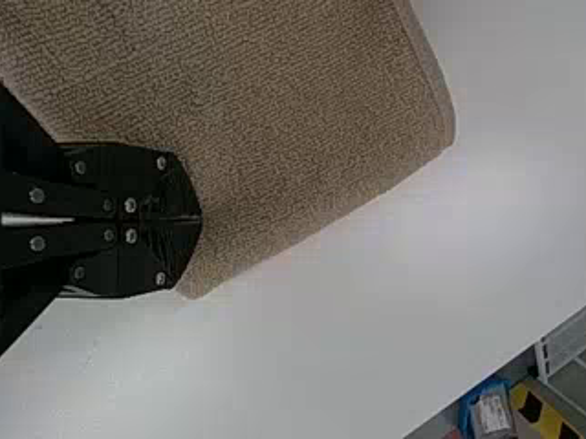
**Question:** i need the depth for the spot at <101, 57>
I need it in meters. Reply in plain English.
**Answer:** From the lens, the spot at <101, 57> is about 0.175m away.

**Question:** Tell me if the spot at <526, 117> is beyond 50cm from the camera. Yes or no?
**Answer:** no

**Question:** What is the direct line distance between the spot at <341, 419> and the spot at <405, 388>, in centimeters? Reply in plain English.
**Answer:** The direct distance between the spot at <341, 419> and the spot at <405, 388> works out to 6.4cm.

